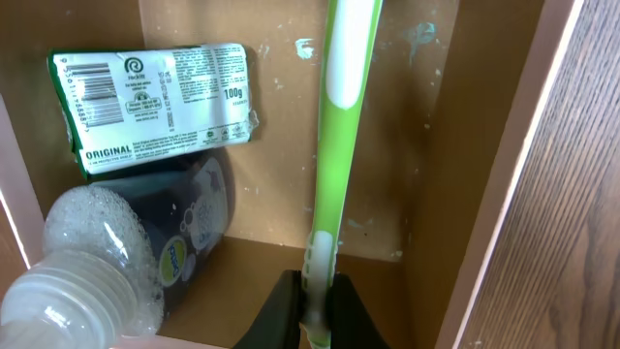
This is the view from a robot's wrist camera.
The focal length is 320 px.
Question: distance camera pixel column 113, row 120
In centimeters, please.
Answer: 13.9 centimeters

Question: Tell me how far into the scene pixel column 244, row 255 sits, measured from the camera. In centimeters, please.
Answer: 22.3 centimeters

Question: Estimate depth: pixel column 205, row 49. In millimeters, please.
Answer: 157 millimeters

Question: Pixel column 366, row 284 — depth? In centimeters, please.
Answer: 20.5 centimeters

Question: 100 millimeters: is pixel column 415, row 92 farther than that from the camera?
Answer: yes

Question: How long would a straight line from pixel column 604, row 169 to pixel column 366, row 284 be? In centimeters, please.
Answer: 15.7 centimeters

